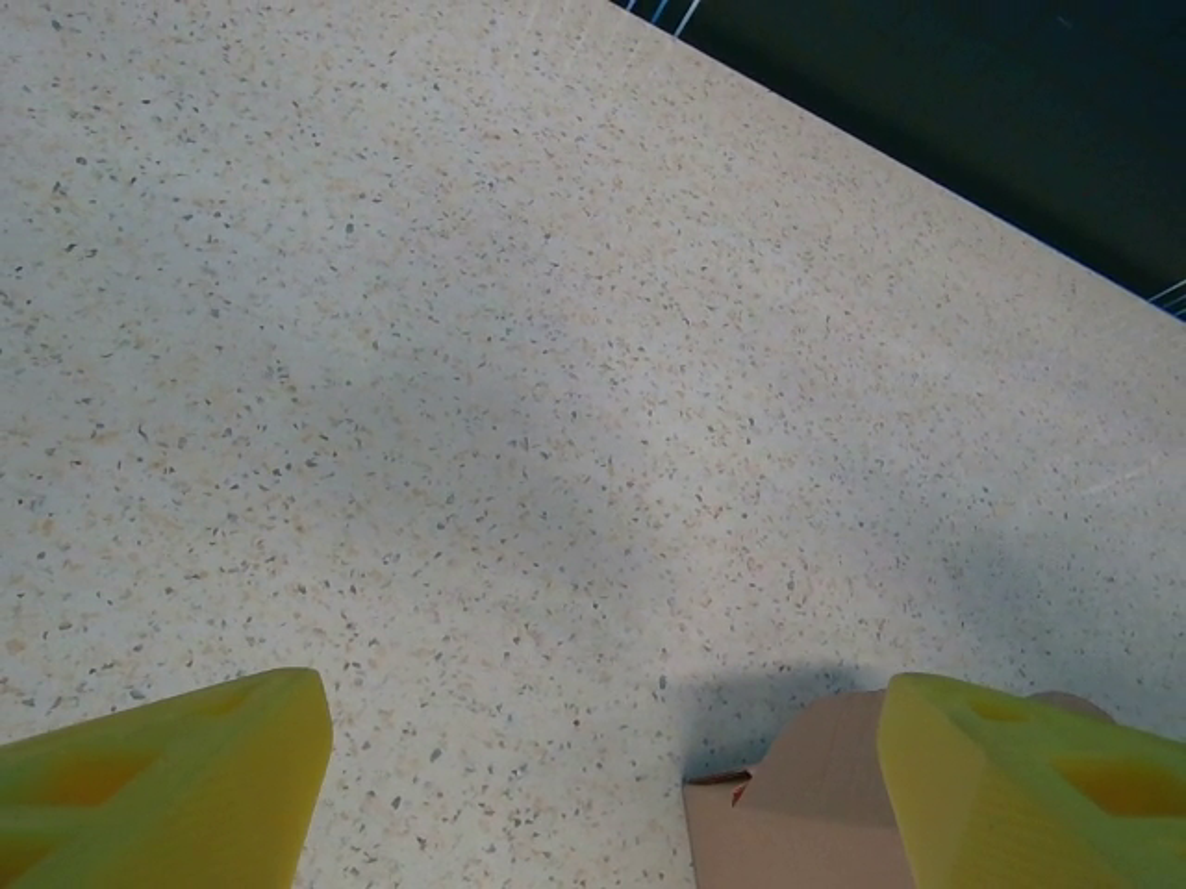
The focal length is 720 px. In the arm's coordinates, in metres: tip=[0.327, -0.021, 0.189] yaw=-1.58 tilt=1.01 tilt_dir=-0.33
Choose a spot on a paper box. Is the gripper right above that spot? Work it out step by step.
Paper box: pixel (797, 815)
Where the gripper would land: (363, 759)
Offset right in the picture ≈ 0.111 m
Offset up in the picture ≈ -0.015 m
Picture right, in the arm's axes = (cos(yaw), sin(yaw)) = (cos(-1.58), sin(-1.58)) = (-0.009, -1.000)
Picture up, in the arm's axes = (-sin(yaw), cos(yaw)) = (1.000, -0.009)
Move = offset right · picture right + offset up · picture up = 0.111 · (-0.009, -1.000) + (-0.015) · (1.000, -0.009) = (-0.016, -0.111) m
Goal = tip + move = (0.327, -0.021) + (-0.016, -0.111) = (0.311, -0.132) m
Length of the move = √((-0.016)² + (-0.111)²) = 0.112 m
Lined up (within 0.02 m)? 0.112 ≥ 0.02, so no
